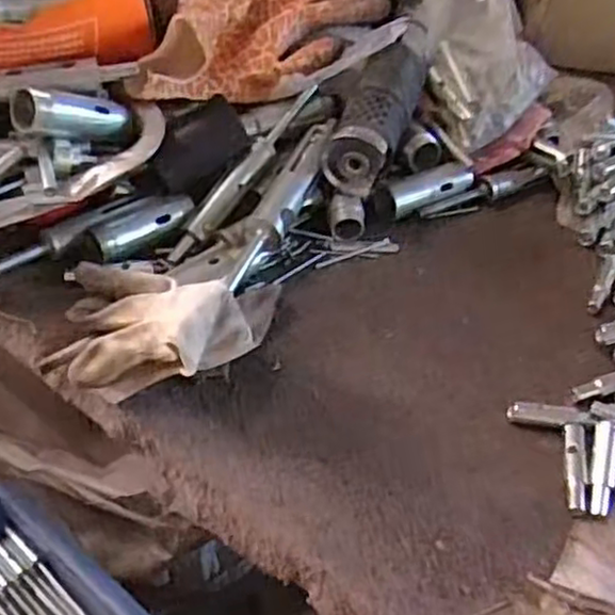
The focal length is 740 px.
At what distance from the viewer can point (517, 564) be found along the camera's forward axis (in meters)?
0.343

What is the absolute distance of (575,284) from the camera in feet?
1.569

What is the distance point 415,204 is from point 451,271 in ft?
0.172

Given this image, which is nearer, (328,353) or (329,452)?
(329,452)

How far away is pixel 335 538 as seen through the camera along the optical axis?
1.119ft

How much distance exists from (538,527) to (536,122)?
0.298 m

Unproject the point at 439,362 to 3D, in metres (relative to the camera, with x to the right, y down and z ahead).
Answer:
(0.077, 0.033, 0.428)

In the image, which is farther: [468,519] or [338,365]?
[338,365]

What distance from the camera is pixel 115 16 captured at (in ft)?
1.458

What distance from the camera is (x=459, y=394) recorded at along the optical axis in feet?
1.356

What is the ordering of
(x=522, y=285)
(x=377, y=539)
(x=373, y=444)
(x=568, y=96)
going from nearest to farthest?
(x=377, y=539) → (x=373, y=444) → (x=522, y=285) → (x=568, y=96)

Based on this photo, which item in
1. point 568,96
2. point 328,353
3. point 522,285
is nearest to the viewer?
point 328,353

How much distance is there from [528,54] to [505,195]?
100 millimetres

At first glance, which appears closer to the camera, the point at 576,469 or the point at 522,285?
the point at 576,469

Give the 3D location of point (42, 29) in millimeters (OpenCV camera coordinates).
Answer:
(-143, -149, 410)

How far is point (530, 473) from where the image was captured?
14.90 inches

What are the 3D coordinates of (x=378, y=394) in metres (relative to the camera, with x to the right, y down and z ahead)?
(0.040, 0.049, 0.406)

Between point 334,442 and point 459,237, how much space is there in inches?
7.49

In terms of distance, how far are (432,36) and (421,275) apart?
0.173 m

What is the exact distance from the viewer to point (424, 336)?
1.443ft

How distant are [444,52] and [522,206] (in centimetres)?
11.9

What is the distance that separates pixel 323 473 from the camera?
14.42 inches

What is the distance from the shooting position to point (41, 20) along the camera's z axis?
0.406 metres
